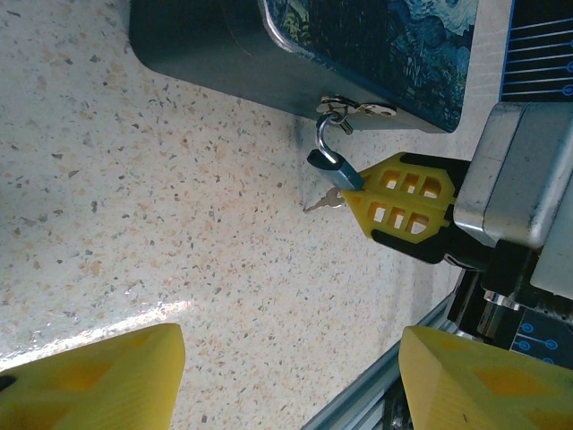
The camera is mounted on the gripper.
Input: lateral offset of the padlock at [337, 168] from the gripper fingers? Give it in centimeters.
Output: 2.2 centimeters to the right.
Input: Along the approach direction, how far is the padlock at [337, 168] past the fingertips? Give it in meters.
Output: Approx. 0.100 meters.
